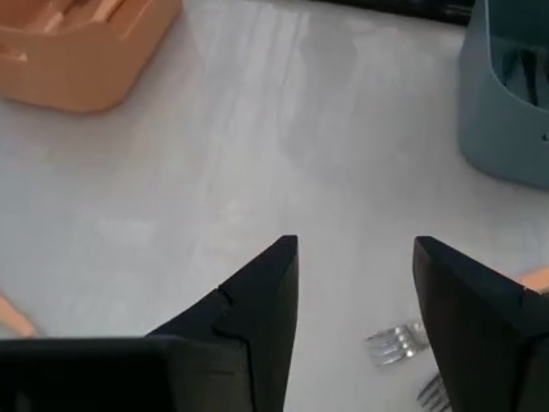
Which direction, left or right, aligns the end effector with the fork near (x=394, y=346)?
right
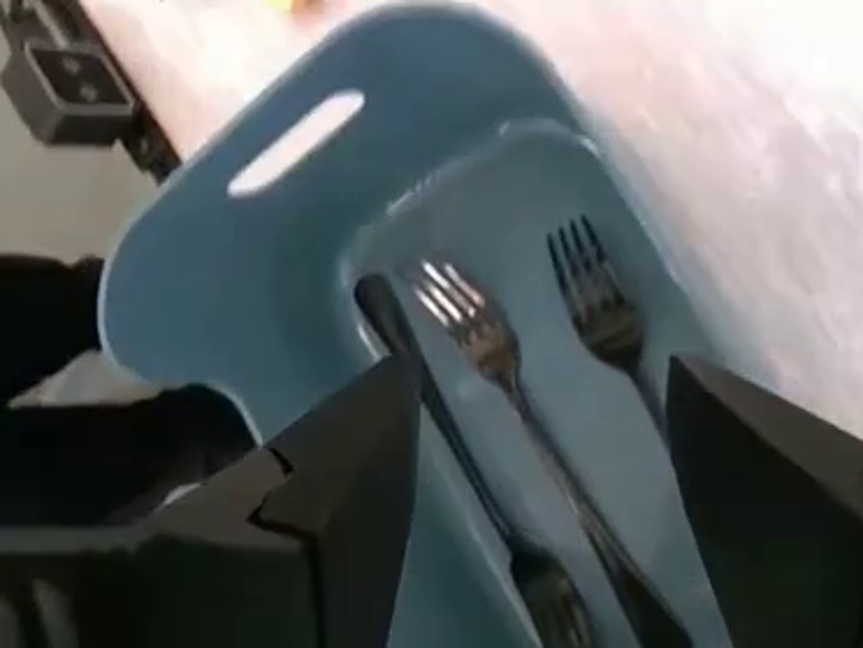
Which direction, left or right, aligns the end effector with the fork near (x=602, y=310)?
right
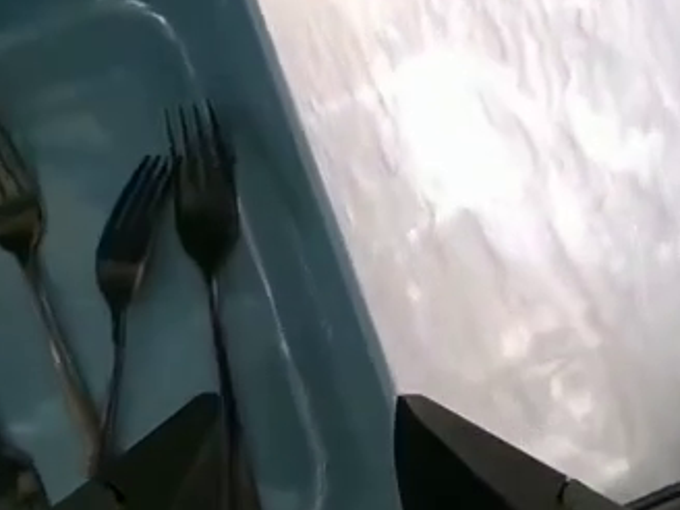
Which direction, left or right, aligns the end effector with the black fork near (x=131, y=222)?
left
